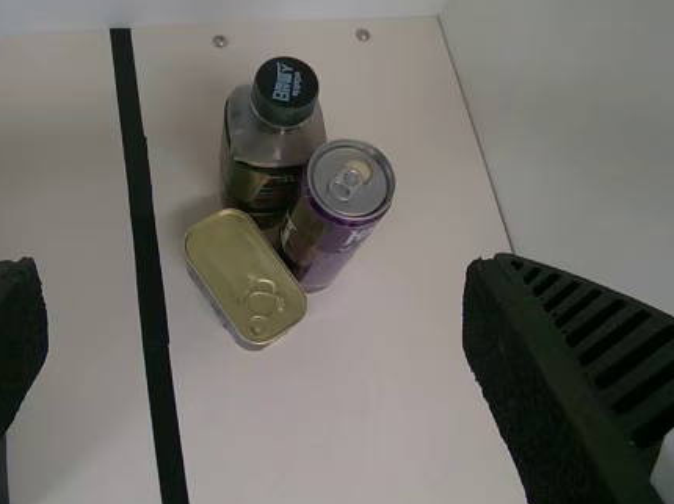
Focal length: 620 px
**Suppose each object is pasted where the other one was. Is the long black strip at pixel (129, 102) now to the right or left of the can at pixel (348, 180)?**
right

**Mirror the photo across its vertical centre line. From the long black strip at pixel (129, 102), which way is the can at pixel (348, 180) now, left or right?**
left

